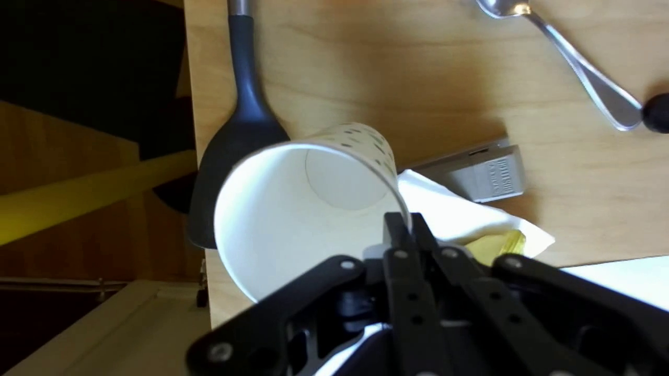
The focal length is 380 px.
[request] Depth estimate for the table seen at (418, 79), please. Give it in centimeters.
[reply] roughly 31.3 centimeters
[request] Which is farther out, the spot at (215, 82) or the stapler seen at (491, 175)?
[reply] the spot at (215, 82)
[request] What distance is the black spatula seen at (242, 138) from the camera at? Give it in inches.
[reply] roughly 12.7 inches
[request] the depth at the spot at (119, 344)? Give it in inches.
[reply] roughly 34.3 inches
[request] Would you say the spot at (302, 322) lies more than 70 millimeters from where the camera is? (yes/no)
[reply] yes
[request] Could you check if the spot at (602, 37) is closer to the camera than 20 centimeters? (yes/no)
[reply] no
